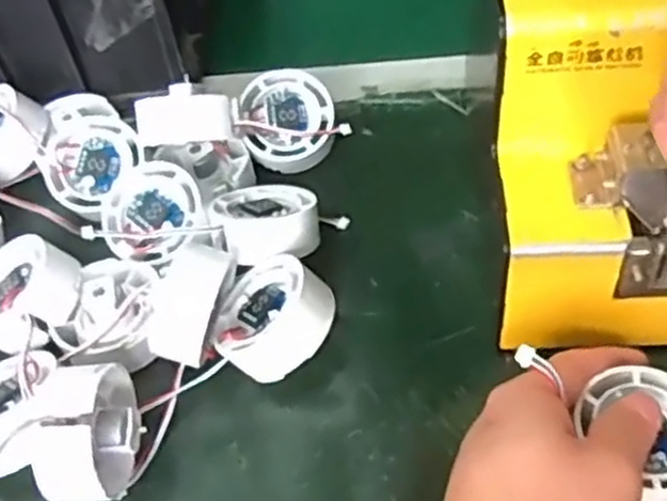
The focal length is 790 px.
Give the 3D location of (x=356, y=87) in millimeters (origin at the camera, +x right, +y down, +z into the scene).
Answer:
(15, -105, 503)

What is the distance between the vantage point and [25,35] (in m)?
0.477

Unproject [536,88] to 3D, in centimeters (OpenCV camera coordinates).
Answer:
(8.1, -6.5, 31.1)

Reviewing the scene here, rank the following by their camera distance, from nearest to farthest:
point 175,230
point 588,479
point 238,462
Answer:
1. point 588,479
2. point 238,462
3. point 175,230

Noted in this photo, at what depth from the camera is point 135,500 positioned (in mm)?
353

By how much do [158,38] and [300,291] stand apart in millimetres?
210

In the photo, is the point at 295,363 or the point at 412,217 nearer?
the point at 295,363

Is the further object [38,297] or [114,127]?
[114,127]

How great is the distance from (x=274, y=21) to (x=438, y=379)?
0.681 meters

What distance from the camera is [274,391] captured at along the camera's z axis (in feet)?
1.226

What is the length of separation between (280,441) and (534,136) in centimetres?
17.3

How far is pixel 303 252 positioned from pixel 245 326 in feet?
0.162

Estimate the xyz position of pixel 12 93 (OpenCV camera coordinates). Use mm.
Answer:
(-186, -92, 469)

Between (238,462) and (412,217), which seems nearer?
(238,462)

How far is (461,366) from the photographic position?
1.190 ft

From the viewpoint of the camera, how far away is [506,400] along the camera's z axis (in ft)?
0.926

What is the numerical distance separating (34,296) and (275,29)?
638 millimetres

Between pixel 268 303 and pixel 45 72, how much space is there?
0.240 metres

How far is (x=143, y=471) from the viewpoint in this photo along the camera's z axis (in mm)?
356

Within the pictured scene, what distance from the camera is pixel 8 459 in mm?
311

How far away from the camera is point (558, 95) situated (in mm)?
313

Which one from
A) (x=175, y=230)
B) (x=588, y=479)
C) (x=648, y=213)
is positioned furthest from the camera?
(x=175, y=230)

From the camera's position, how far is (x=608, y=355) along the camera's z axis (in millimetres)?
325
